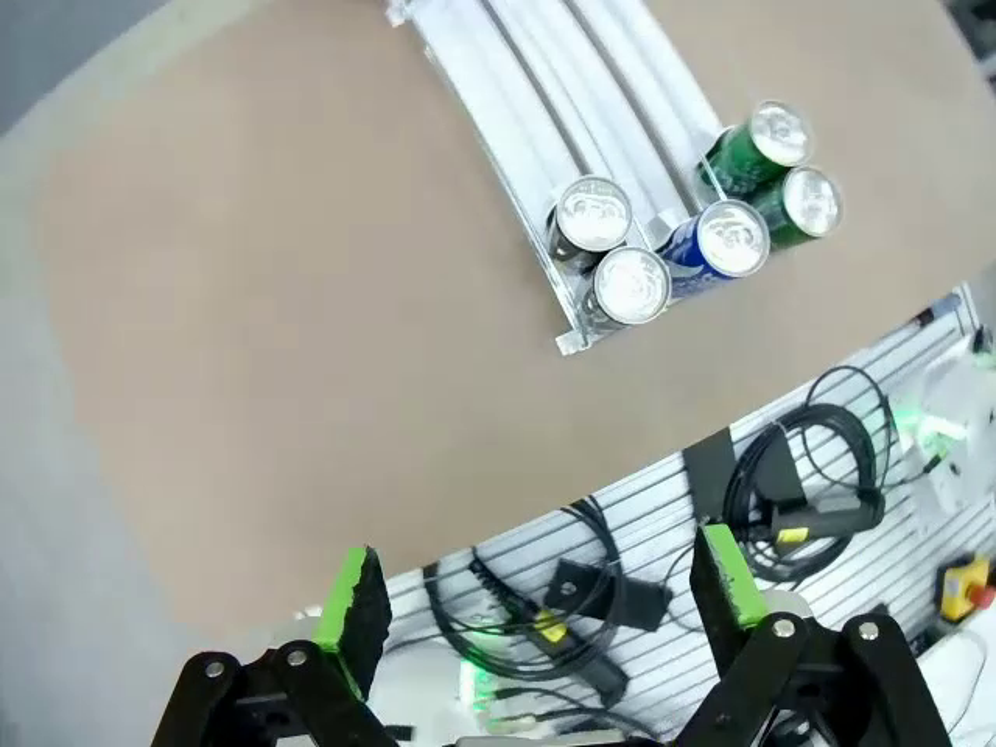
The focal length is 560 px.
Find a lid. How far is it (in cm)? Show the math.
Pixel: (593, 209)
Endpoints: (556, 213), (631, 213)
Size in pixels = 631 - 556 = 75 px
Real size ≈ 5.0 cm
Depth = focal length * real size / size in pixels = 560 * 5.0 / 75 = 37.3 cm
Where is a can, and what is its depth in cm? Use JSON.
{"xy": [721, 245], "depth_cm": 33.9}
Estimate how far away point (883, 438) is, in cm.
63.3
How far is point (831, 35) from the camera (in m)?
0.464
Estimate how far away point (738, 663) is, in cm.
8.5
